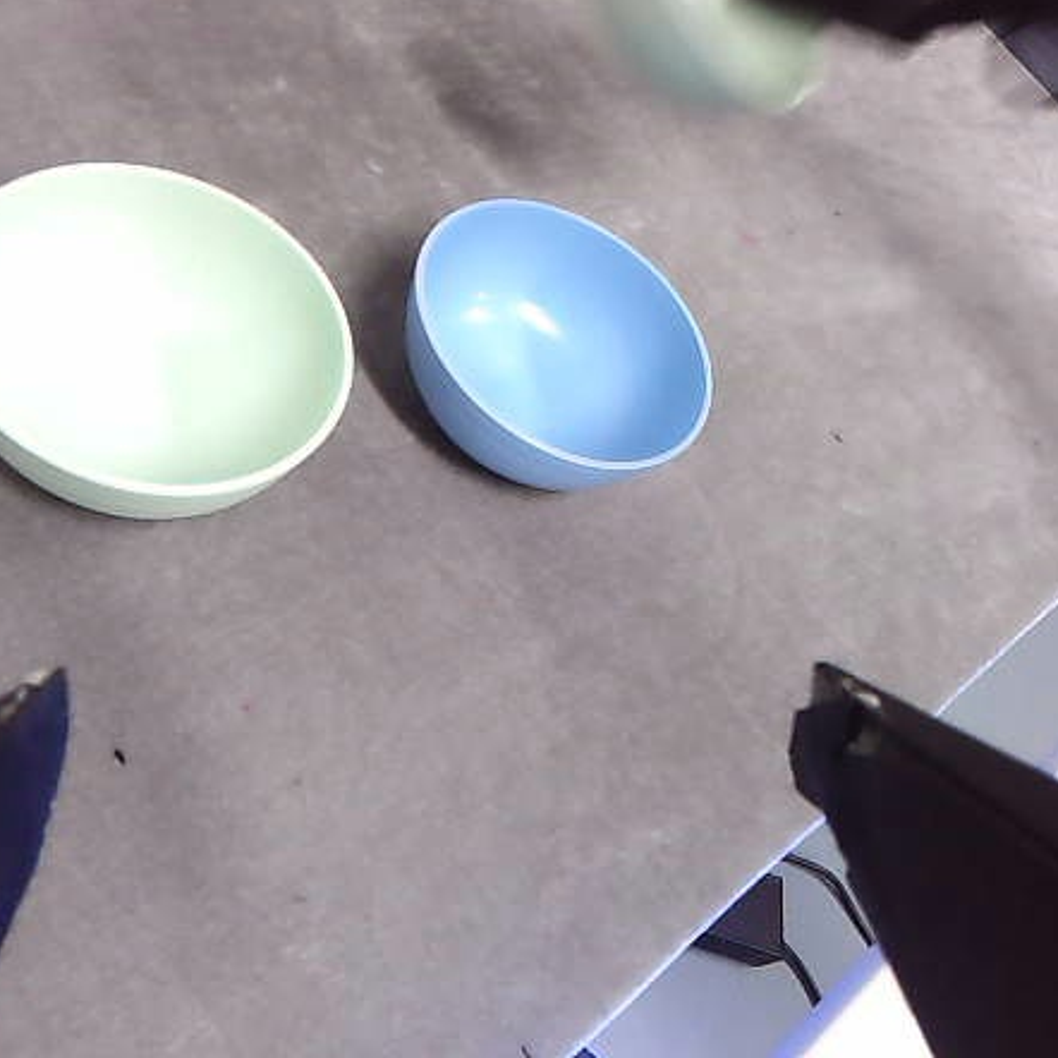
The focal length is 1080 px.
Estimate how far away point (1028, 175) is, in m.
0.817
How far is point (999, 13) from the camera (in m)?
0.390
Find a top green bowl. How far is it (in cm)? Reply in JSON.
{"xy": [147, 345], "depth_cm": 41.6}
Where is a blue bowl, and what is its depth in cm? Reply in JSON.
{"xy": [556, 353], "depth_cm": 49.7}
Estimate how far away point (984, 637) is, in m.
0.529
